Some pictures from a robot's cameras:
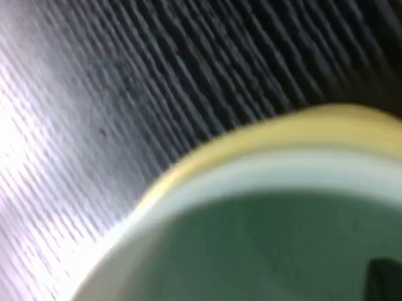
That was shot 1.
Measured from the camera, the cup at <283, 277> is 17.5 centimeters away.
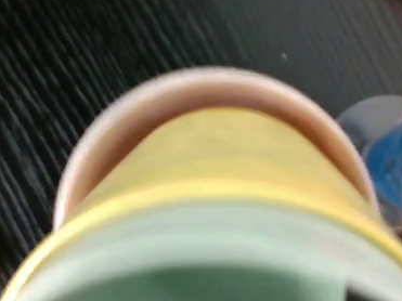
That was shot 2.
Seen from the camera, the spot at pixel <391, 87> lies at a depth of 27.1 centimeters.
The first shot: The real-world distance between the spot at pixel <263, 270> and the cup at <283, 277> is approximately 0.6 centimeters.
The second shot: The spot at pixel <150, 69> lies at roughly 26.5 centimeters from the camera.
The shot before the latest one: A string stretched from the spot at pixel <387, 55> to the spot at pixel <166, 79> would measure 6.4 centimeters.
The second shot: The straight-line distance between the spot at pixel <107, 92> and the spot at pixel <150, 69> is 2.0 centimeters.
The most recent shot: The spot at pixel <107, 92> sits 26.4 centimeters from the camera.
